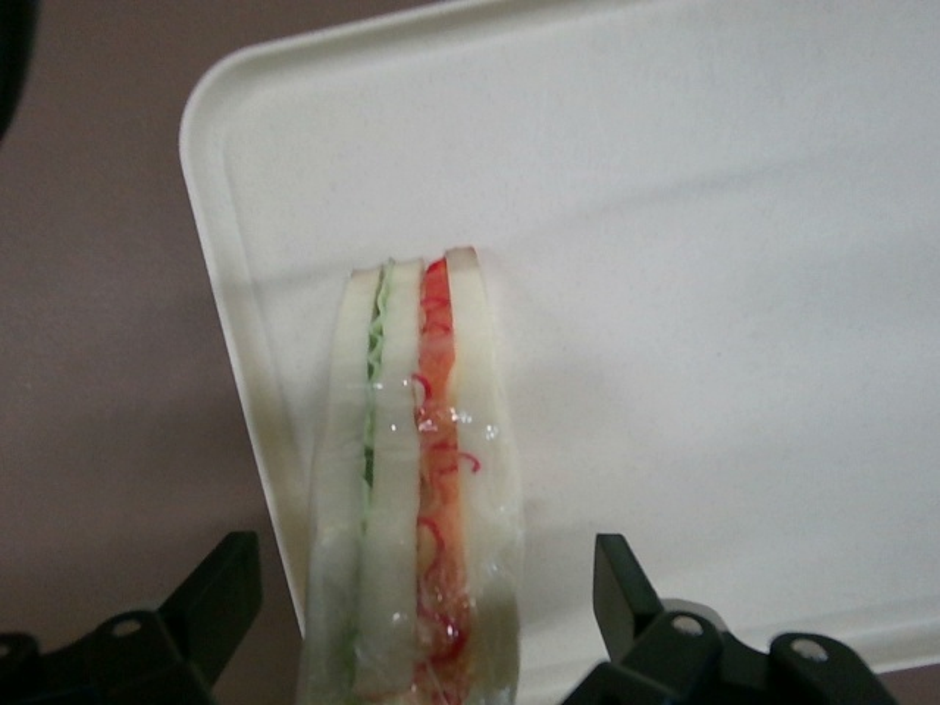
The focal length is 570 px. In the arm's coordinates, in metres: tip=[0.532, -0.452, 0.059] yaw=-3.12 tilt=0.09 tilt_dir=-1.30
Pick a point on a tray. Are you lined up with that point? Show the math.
Tray: at (691, 184)
Where the gripper would land: (431, 542)
Offset right in the picture ≈ 0.092 m
Offset up in the picture ≈ 0.111 m
Picture right, in the arm's axes = (cos(yaw), sin(yaw)) = (cos(-3.12), sin(-3.12)) = (-1.000, -0.022)
Picture up, in the arm's axes = (-sin(yaw), cos(yaw)) = (0.022, -1.000)
Move = offset right * picture right + offset up * picture up = 0.092 * (-1.000, -0.022) + 0.111 * (0.022, -1.000) = (-0.090, -0.113) m
Goal = tip + move = (0.532, -0.452) + (-0.090, -0.113) = (0.442, -0.565) m
Length of the move = sqrt((-0.090)^2 + (-0.113)^2) = 0.144 m
Lined up (within 0.02 m)? 0.144 >= 0.02, so no
